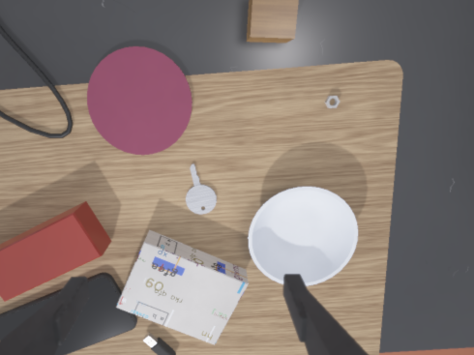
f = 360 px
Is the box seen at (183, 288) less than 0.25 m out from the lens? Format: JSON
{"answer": false}

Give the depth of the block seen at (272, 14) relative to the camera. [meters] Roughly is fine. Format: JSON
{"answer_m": 0.26}

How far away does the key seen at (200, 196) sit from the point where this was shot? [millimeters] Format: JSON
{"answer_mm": 319}

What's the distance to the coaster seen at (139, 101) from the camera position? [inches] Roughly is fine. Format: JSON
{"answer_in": 12}

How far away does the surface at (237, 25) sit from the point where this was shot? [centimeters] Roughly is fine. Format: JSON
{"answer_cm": 29}

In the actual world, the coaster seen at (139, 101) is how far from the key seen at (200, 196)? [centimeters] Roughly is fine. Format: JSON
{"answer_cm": 10}

